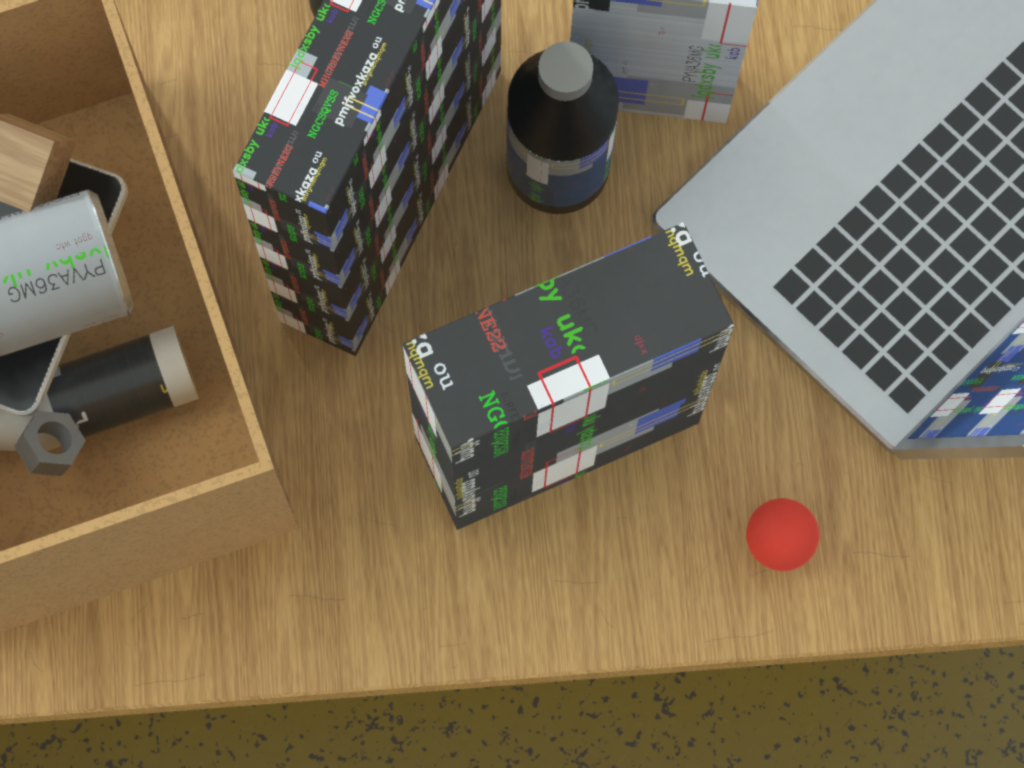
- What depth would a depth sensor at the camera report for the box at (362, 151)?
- 1.22 m
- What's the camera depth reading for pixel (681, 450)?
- 1.46 m
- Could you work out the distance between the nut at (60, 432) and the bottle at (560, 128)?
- 0.34 m
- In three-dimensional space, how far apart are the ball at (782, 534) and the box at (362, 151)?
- 0.36 m
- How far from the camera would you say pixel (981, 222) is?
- 1.48 m
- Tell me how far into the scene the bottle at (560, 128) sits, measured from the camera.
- 1.37 m
